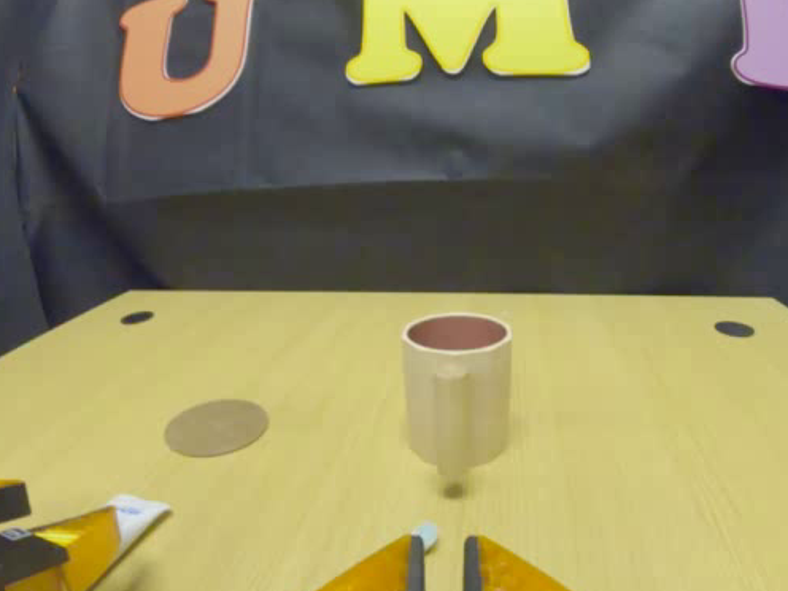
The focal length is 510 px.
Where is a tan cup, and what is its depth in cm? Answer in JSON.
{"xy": [469, 351], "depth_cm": 29.0}
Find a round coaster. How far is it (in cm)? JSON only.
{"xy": [215, 426], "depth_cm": 37.5}
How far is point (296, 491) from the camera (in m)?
0.30
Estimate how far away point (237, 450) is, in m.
0.35
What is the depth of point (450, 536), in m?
0.26
